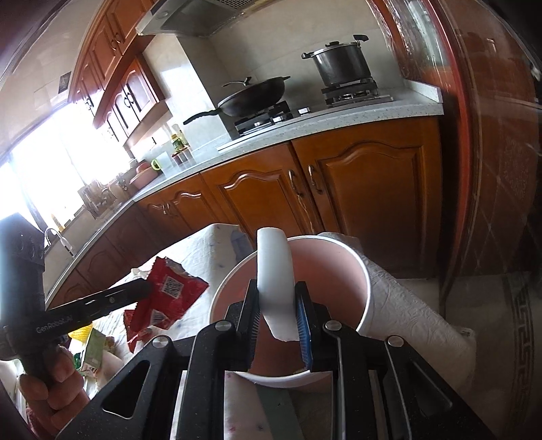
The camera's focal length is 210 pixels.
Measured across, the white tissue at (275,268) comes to 21 millimeters.
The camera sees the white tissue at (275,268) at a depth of 120 millimeters.
